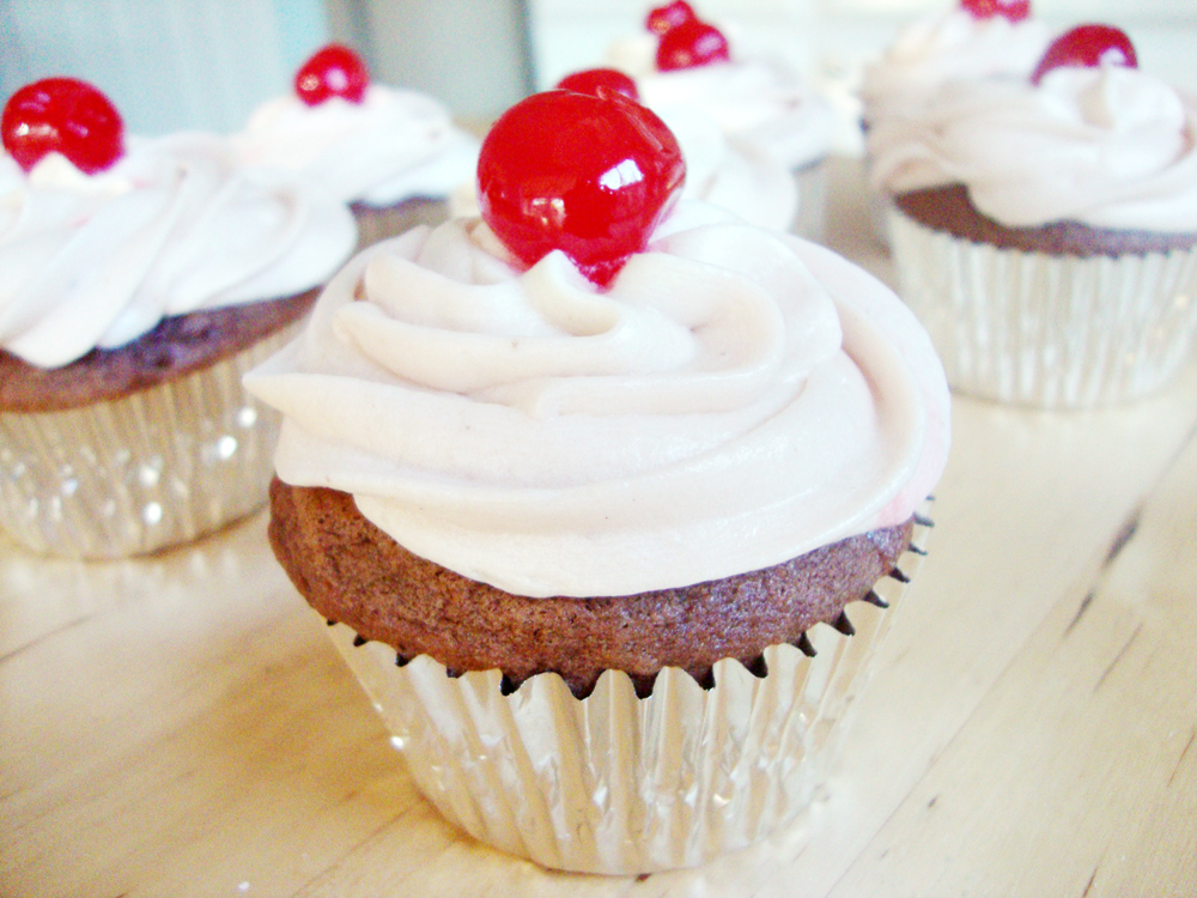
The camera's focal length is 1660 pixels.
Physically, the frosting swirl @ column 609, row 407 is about 2.8 inches in length.
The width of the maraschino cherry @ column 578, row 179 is 0.8 inches.
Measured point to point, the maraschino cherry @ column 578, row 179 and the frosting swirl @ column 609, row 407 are 0.9 inches apart.
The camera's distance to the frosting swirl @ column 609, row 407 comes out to 6.5 inches.
